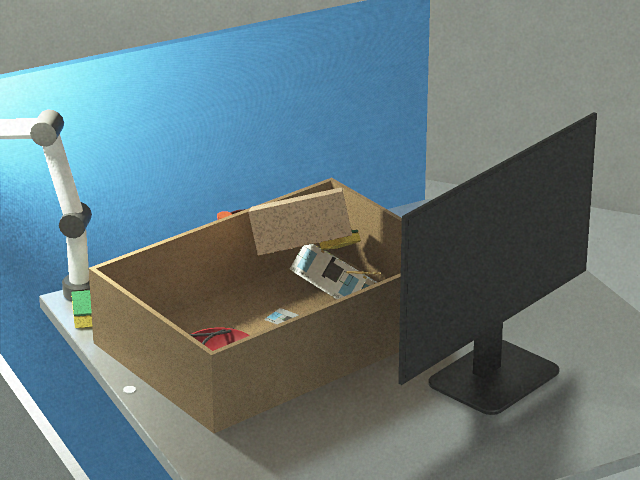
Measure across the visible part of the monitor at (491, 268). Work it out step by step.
Real span ≈ 47.5 cm
Opposite edges: (482, 412), (499, 163)
Span in pixels = √((499 − 482)² + (412 − 163)²) = 250 px
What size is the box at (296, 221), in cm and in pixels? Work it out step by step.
Real span ≈ 18.4 cm
Opposite edges: (253, 231), (346, 211)
Span in pixels = √((346 − 253)² + (231 − 211)²) = 95 px
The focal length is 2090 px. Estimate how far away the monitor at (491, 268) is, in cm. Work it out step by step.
Distance = focal length × real span ÷ span in pixels = 2090 × 47.5 ÷ 250 = 397.1 cm
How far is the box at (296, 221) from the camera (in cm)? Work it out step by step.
Distance = focal length × real span ÷ span in pixels = 2090 × 18.4 ÷ 95 = 404.8 cm
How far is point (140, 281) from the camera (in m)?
4.109
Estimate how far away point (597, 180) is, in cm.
653.7
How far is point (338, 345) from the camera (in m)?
3.958
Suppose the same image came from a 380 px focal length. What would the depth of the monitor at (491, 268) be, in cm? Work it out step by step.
Distance = focal length × real span ÷ span in pixels = 380 × 47.5 ÷ 250 = 72.2 cm
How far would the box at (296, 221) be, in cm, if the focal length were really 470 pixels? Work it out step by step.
Distance = focal length × real span ÷ span in pixels = 470 × 18.4 ÷ 95 = 91.0 cm
